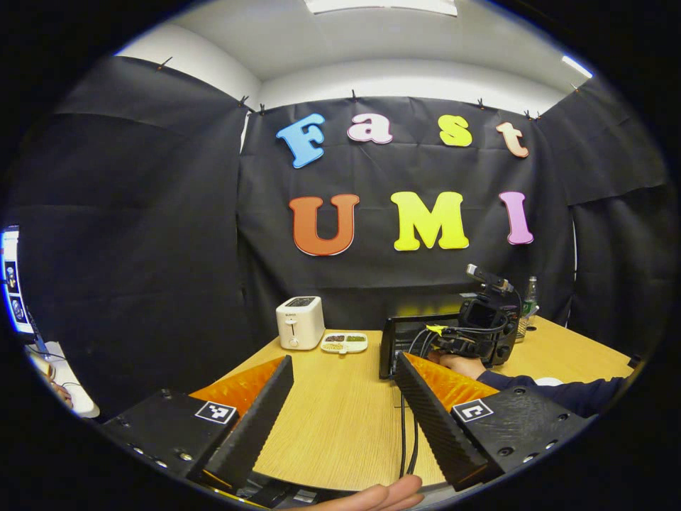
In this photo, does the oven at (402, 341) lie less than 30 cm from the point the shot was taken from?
no
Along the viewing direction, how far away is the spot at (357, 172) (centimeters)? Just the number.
94
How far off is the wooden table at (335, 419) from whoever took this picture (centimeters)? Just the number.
31
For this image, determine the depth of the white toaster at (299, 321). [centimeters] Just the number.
61
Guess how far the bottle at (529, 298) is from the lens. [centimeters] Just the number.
58
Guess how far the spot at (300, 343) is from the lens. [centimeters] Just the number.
61
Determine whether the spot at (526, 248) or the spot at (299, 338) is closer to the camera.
spot at (299, 338)
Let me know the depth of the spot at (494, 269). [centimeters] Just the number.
79
